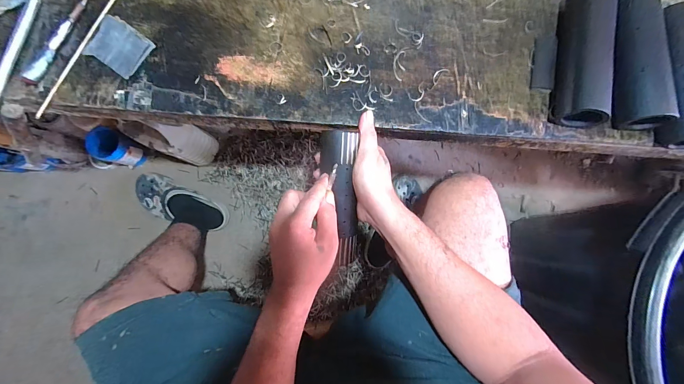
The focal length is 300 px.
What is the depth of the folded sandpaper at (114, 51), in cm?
39.8
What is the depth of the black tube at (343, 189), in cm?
40.5
